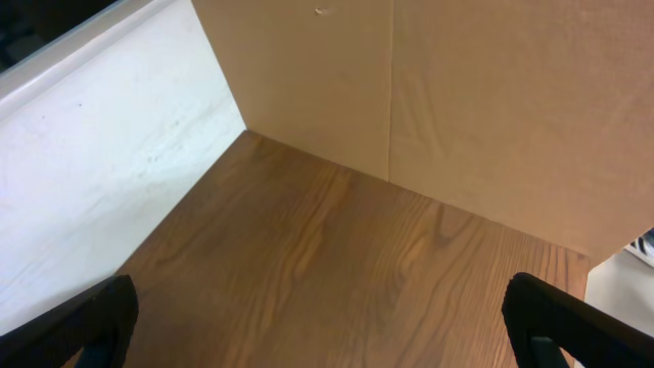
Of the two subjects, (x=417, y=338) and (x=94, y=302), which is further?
(x=417, y=338)

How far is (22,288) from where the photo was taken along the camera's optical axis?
55.0 centimetres

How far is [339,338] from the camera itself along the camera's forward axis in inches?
22.17

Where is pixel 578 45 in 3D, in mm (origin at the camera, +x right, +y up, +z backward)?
(270, 145, -348)

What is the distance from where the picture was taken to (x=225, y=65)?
0.721 m

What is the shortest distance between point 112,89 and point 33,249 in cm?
29.7

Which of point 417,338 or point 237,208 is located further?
point 237,208

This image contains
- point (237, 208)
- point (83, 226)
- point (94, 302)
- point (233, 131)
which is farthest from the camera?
point (233, 131)

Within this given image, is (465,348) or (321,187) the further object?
(321,187)

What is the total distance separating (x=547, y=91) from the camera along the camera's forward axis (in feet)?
1.317

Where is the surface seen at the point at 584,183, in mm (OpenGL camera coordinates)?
(377, -2, -476)

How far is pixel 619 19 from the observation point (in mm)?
315

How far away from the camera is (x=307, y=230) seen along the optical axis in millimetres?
694

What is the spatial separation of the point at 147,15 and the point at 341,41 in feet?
1.119

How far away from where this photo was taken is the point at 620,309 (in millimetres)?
539

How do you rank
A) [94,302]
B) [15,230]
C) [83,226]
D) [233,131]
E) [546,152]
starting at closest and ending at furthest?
[94,302]
[546,152]
[15,230]
[83,226]
[233,131]

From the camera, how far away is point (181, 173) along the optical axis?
76.2cm

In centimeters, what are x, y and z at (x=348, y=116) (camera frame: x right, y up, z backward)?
(4.8, 12.6, -63.3)

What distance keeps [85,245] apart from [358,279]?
51.7 cm

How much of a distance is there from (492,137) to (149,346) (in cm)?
68.5

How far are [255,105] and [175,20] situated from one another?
0.238 metres

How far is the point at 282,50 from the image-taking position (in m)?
0.589

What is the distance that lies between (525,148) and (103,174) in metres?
0.709
